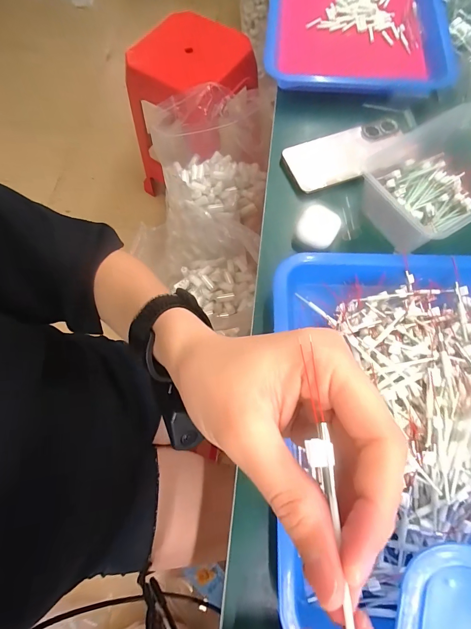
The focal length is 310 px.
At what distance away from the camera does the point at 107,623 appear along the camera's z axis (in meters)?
0.803

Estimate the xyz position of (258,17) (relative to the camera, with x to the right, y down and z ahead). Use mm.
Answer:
(96, -1255, 1325)

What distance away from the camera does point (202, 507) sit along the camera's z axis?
49.6cm

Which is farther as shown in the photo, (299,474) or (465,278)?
(465,278)

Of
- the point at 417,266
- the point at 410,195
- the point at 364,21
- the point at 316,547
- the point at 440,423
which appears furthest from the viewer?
the point at 364,21

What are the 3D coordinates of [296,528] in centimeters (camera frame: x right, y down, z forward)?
(2.0, 6.9, 10.2)

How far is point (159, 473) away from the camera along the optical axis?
1.581 feet

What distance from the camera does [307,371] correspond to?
0.395 feet

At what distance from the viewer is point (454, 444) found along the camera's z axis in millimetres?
235

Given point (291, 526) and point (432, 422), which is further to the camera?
point (432, 422)

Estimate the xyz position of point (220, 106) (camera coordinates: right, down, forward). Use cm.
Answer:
(-3.9, -53.9, 81.3)

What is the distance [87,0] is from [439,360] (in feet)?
7.272

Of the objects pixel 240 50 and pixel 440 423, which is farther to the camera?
pixel 240 50

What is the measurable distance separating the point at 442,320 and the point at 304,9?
541 mm

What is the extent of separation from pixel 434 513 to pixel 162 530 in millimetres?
380

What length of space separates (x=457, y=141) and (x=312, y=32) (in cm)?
31.3

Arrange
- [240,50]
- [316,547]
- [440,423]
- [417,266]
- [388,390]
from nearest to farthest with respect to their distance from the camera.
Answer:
[316,547], [440,423], [388,390], [417,266], [240,50]

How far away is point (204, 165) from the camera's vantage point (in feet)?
2.804

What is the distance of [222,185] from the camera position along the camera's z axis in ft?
2.672

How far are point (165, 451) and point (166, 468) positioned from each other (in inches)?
1.01

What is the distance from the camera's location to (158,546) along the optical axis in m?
0.452

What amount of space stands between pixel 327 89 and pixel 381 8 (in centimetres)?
21.5

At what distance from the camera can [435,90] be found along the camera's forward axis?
0.435m
